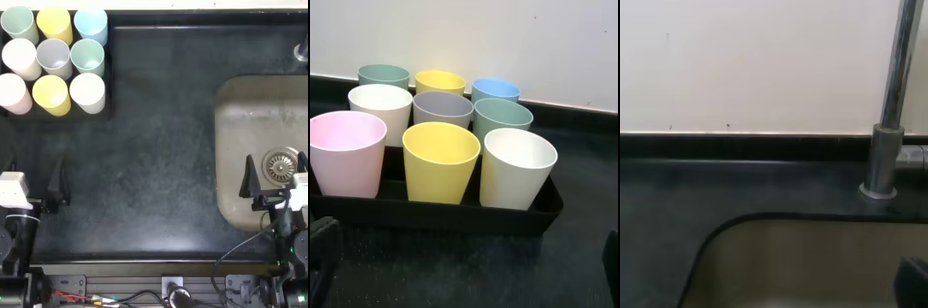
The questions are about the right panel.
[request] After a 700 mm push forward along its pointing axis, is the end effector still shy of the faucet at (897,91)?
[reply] no
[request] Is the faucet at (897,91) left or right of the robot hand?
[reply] right
